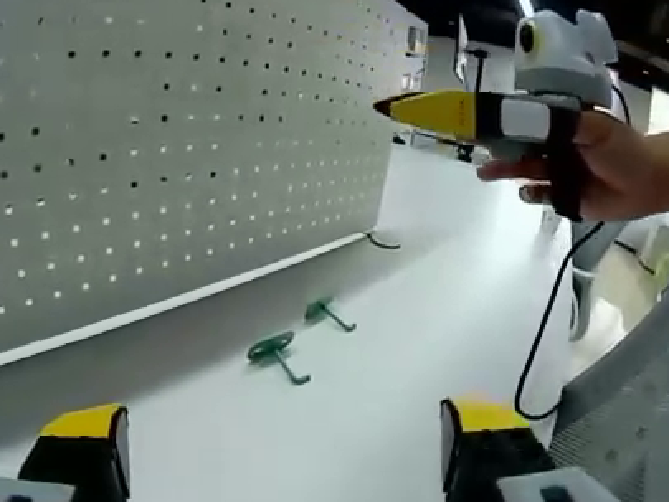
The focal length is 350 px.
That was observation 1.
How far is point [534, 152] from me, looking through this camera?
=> about 8 inches
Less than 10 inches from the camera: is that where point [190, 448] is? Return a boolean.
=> true
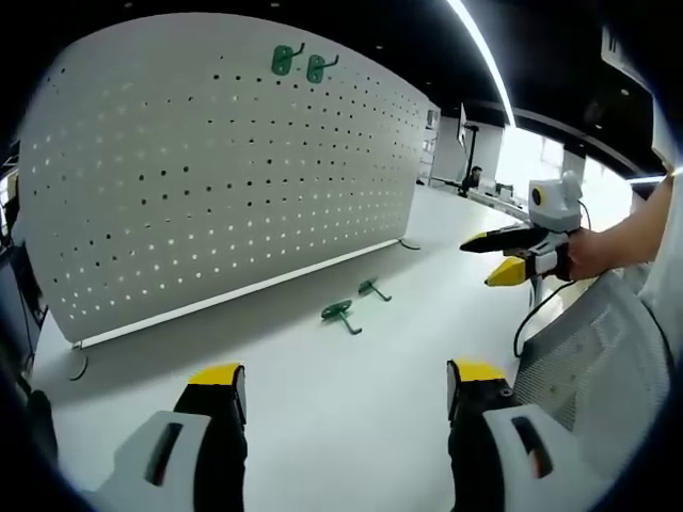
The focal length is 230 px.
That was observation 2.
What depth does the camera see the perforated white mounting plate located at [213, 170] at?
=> about 8 inches
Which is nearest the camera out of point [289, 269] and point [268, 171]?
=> point [268, 171]
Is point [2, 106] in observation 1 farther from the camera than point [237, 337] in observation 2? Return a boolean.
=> false
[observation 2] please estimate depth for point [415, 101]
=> about 15 inches
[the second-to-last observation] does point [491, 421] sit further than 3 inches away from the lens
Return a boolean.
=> true
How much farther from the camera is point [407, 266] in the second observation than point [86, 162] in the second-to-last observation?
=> 10 inches
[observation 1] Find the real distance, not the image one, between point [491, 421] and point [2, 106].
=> about 12 inches
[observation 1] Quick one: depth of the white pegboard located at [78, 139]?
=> about 7 inches
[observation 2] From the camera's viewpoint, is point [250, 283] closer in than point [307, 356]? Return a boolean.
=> false
